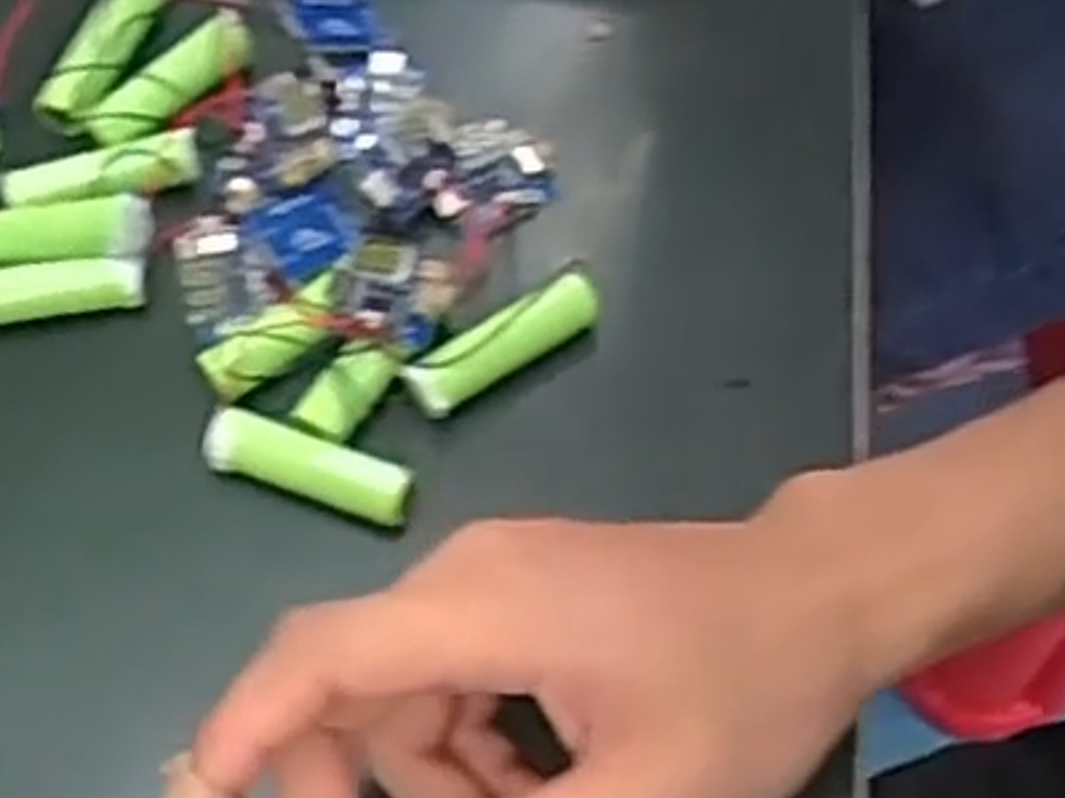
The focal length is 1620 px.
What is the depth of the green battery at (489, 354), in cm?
39.4
